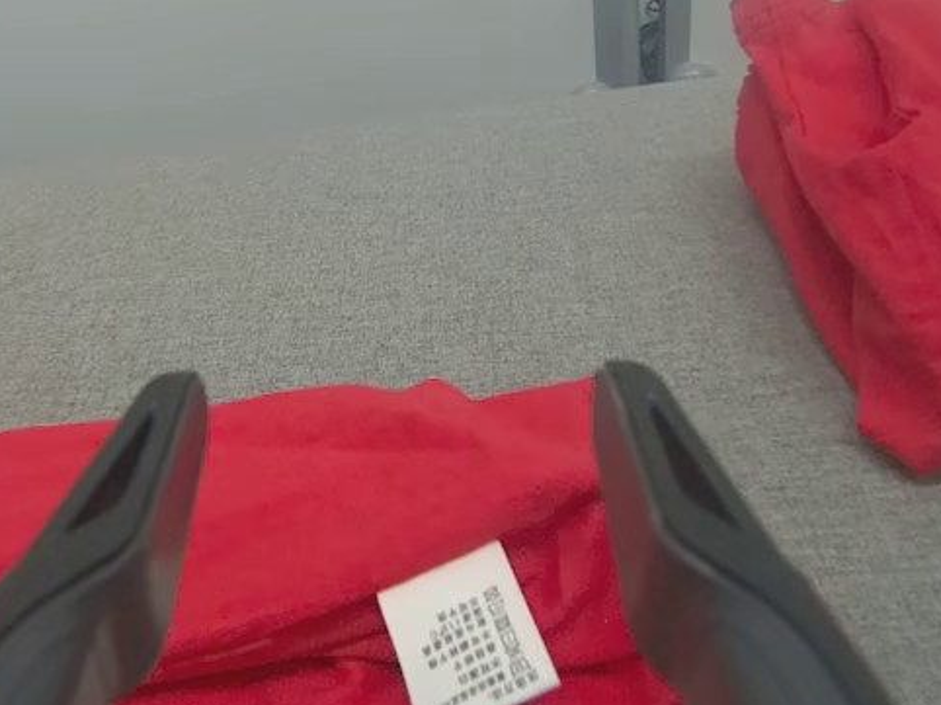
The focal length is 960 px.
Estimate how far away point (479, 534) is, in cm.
18.3
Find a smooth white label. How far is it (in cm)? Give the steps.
Position in the image: (459, 625)
Edges: (402, 669), (527, 613)
Size in the image = √((527 - 402)² + (669 - 613)²) = 137 px
True size ≈ 2.4 cm
Depth = focal length · true size / size in the image = 960 · 2.4 / 137 = 16.8 cm
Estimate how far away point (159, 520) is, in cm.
9.0
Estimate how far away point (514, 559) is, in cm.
18.3
